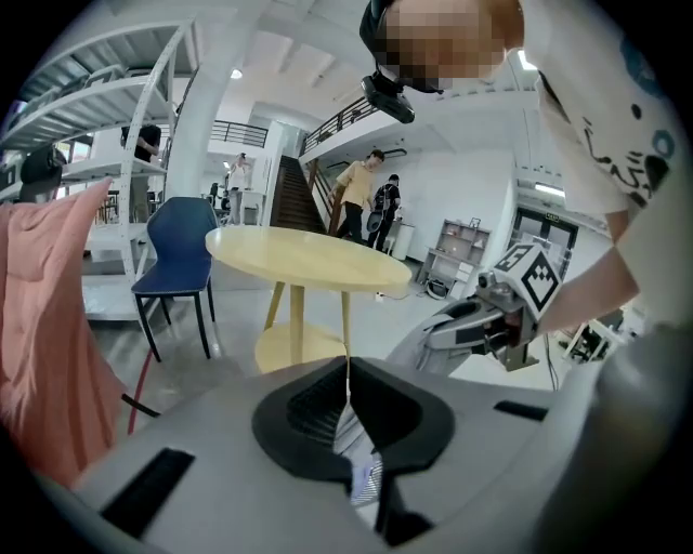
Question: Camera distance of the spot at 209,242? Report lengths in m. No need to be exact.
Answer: 0.27 metres from the camera.

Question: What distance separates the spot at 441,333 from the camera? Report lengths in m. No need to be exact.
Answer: The camera is 0.17 metres from the spot at 441,333.

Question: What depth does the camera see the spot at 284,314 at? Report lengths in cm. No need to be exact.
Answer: Around 130 centimetres.

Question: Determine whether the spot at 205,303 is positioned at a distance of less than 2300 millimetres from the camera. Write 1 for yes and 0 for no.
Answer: 1

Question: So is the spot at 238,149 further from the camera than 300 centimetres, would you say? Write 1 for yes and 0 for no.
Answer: 1

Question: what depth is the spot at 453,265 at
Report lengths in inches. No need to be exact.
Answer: Close to 104 inches.

